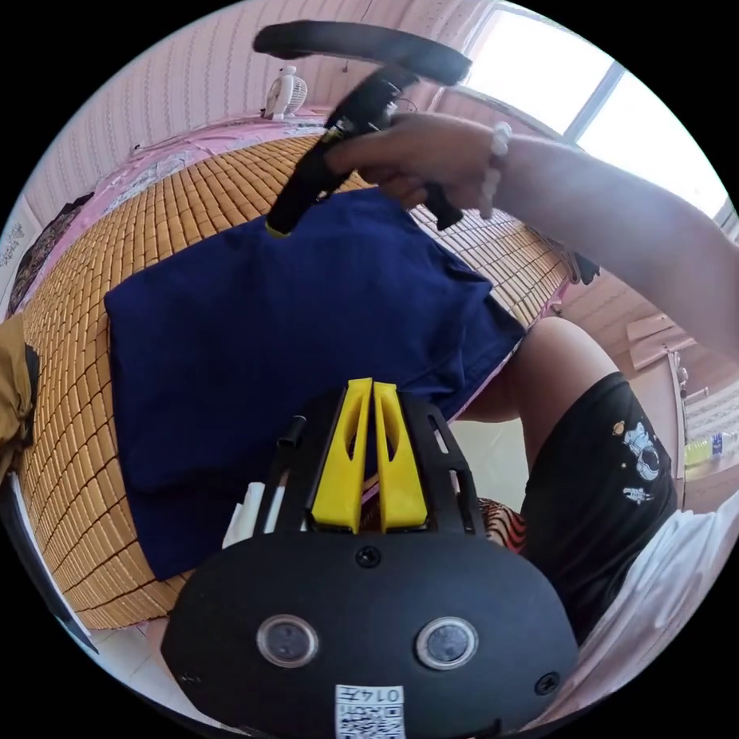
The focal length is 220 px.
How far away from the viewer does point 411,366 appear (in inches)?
9.20

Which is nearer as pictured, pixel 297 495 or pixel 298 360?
pixel 297 495

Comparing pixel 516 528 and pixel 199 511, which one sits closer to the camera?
pixel 199 511

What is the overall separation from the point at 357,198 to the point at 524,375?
42.6 cm

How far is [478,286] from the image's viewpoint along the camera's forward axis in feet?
0.983

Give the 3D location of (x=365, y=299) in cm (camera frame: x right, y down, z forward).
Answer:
(-0.5, -8.1, 25.6)

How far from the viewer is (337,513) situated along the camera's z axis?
0.059 meters

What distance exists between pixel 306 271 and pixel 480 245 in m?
0.350

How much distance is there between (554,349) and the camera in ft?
0.936

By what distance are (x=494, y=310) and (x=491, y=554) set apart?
332 millimetres

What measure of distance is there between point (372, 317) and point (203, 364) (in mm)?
186

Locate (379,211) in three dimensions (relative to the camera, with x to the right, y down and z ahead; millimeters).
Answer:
(15, -273, 334)

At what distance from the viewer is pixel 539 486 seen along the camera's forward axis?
225 millimetres

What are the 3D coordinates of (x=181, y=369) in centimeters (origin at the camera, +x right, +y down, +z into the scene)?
(-19.3, -0.3, 18.4)

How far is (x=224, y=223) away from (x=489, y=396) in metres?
0.608

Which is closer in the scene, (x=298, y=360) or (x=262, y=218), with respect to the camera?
(x=298, y=360)

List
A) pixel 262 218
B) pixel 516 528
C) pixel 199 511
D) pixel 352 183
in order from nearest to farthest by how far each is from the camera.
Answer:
pixel 199 511, pixel 516 528, pixel 262 218, pixel 352 183

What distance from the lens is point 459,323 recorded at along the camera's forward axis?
0.875ft

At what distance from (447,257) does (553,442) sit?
0.309 meters

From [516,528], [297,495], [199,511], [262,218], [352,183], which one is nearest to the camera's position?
[297,495]

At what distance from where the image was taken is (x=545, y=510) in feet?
0.635

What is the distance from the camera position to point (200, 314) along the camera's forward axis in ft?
0.691

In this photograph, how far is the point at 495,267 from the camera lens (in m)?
0.362
